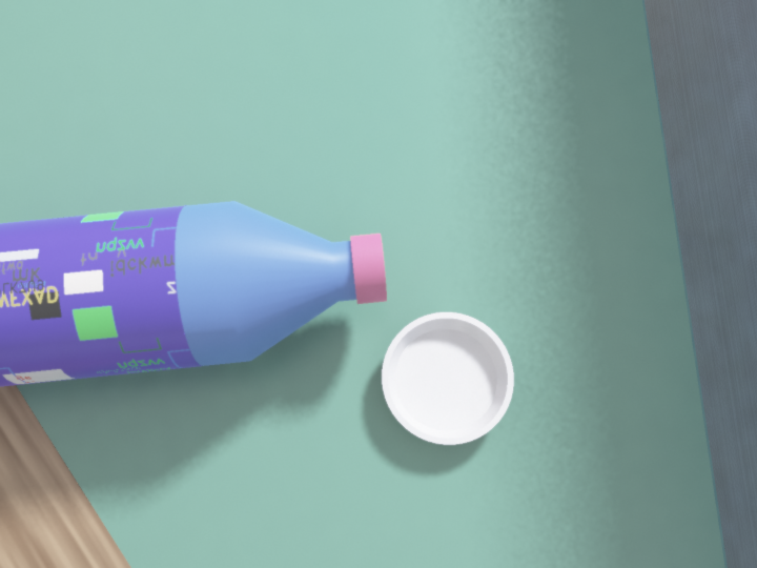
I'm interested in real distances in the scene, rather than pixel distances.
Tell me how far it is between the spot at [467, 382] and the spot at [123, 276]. 6.3 inches
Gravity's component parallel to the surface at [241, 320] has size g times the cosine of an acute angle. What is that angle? 41 degrees
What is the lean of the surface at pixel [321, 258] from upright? 60 degrees
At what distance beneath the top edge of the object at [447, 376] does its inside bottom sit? 0.4 inches
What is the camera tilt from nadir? 14 degrees
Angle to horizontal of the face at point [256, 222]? 48 degrees
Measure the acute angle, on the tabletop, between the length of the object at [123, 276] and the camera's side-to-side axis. 6 degrees
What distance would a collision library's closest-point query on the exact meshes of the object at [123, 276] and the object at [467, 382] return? 0.8 inches
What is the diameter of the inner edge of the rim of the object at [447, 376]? 2.2 inches
